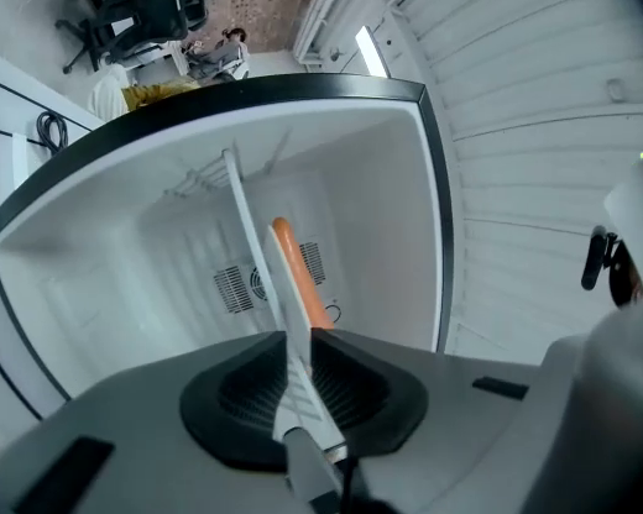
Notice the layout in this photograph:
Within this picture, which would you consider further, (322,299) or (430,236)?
(322,299)

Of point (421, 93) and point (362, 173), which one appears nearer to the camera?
point (421, 93)

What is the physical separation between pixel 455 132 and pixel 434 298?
1.935m

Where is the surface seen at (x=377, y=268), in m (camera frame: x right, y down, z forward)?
(0.081, 0.017, 0.266)

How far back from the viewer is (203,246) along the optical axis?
26.9cm

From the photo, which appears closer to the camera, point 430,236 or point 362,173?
point 430,236

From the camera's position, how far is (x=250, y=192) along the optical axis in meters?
0.274

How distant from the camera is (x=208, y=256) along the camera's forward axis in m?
0.277

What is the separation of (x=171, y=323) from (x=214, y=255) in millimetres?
166

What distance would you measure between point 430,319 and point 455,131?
1.941 meters

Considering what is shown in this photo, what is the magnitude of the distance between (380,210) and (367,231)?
1.74 inches

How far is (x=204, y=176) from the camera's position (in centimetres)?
14.9

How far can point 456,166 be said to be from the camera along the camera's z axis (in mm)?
1419

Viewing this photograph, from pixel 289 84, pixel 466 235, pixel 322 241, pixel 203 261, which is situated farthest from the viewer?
pixel 466 235

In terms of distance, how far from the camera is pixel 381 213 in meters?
0.214

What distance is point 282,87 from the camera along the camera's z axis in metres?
0.085

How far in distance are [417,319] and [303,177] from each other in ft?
0.887

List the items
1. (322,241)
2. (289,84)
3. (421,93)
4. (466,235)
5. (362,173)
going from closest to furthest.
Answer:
(289,84) → (421,93) → (362,173) → (322,241) → (466,235)

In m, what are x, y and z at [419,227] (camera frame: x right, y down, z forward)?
(0.097, -0.027, 0.174)

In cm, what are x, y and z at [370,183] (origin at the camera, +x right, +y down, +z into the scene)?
(5.8, -8.4, 20.6)

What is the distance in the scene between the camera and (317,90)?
93 millimetres

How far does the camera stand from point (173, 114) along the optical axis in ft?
0.218

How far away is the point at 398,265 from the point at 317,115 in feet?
0.602
